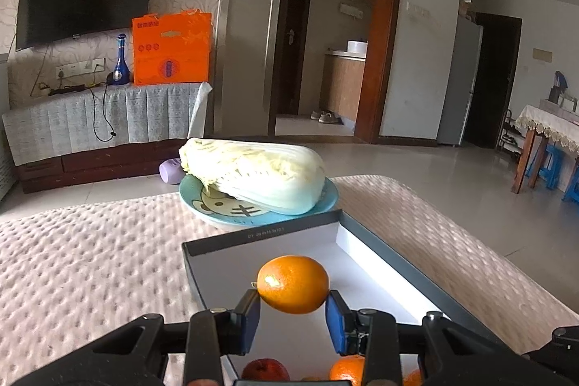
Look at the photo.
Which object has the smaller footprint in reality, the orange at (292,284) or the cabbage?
orange
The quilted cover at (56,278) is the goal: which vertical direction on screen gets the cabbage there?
down
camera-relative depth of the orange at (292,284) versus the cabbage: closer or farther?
closer
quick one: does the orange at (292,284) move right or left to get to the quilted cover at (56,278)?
left
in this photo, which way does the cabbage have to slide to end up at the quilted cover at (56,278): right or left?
left
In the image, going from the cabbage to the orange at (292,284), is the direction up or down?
down
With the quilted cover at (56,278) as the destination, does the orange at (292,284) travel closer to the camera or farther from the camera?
farther
